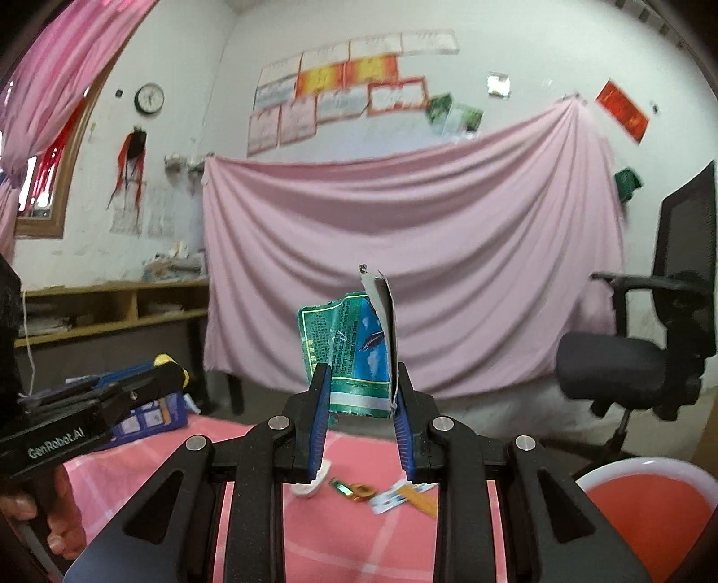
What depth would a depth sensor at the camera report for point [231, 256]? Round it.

approximately 45 inches

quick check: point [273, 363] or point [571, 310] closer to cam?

point [571, 310]

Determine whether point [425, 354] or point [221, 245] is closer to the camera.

point [425, 354]

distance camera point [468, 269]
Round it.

approximately 36 inches

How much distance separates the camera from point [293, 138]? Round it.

approximately 45 inches

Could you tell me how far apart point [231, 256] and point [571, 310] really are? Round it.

approximately 56 inches

